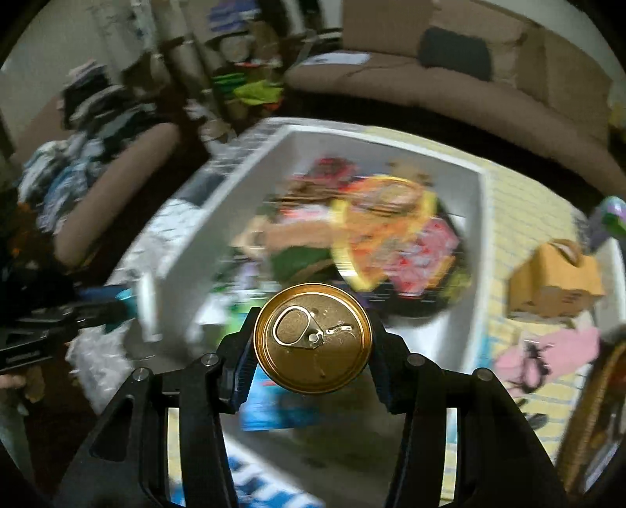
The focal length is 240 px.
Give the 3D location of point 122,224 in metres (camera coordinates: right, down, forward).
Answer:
(-0.737, -0.111, 0.721)

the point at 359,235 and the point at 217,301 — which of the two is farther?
the point at 217,301

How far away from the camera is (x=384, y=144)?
0.304 meters

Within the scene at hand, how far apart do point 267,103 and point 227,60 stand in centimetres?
65.2

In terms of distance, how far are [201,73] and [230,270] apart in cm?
131.0

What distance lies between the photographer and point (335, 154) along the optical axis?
35.9cm

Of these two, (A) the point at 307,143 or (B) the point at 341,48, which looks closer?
(A) the point at 307,143

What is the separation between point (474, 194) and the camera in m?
0.275

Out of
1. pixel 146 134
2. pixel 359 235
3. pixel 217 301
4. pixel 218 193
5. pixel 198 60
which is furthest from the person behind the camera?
pixel 198 60

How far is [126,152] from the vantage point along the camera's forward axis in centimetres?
70.4

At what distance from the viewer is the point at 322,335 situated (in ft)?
0.301

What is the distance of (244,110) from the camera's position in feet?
4.660

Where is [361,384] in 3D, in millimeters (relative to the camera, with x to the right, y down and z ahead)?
(45, 122, 200)

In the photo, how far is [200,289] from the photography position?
29.6 cm

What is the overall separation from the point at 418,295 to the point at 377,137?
0.227 meters

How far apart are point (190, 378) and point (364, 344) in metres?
0.066

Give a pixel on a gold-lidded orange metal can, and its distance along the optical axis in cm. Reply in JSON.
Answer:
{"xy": [312, 338], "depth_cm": 9.2}

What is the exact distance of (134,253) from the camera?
1.351ft
